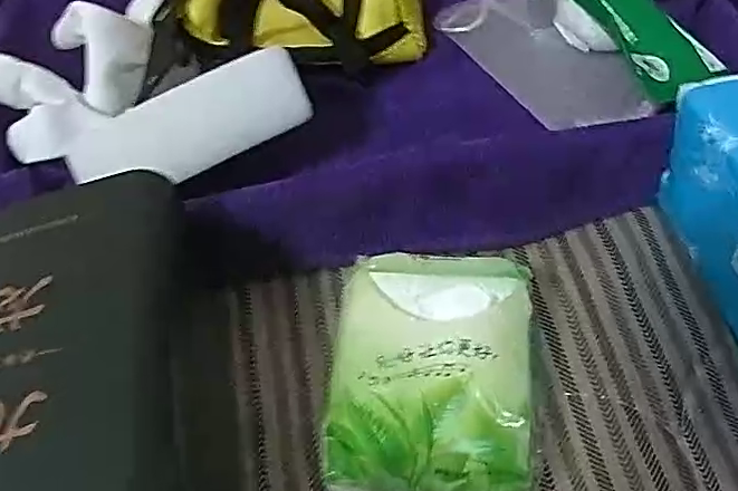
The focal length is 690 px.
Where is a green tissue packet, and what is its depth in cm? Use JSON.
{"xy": [429, 431], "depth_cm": 17.7}
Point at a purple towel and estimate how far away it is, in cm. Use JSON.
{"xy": [417, 159], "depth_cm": 20.1}
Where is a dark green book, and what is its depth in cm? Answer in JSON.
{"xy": [69, 401], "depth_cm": 13.7}
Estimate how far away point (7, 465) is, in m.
0.13
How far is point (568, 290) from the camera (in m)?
0.22
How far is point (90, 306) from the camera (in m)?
0.15
